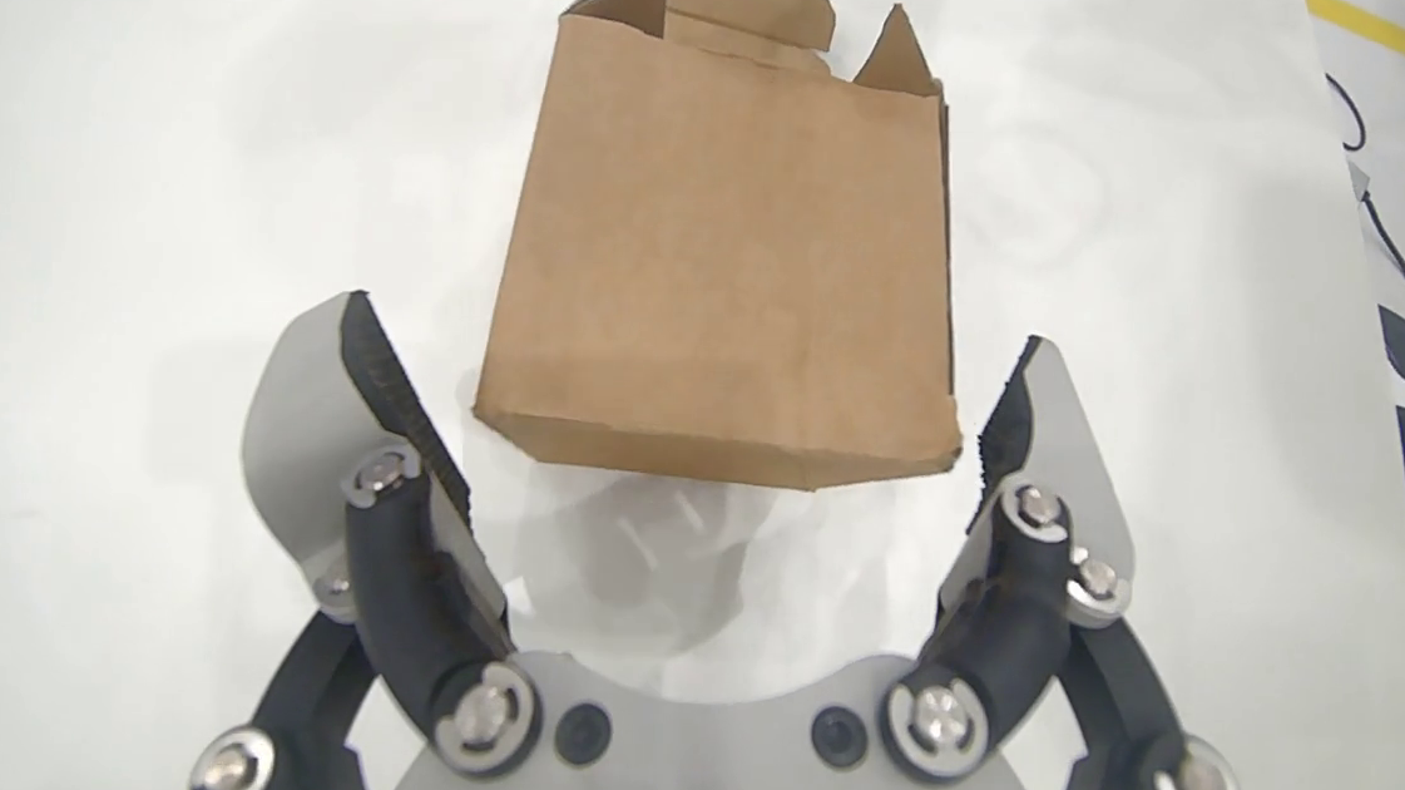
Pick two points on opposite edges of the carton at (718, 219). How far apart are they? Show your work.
Physical span ≈ 8.1 cm
Edges: (520, 197), (950, 246)
Apparent span = √((950 − 520)² + (246 − 197)²) = 433 px
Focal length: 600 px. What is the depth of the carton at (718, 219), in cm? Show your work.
Distance from the camera = focal length × physical span / apparent span = 600 × 8.1 / 433 = 11.2 cm
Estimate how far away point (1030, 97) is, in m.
0.245
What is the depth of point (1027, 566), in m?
0.075
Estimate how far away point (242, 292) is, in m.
0.164
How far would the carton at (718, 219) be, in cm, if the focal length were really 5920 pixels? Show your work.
Distance from the camera = focal length × physical span / apparent span = 5920 × 8.1 / 433 = 110.7 cm
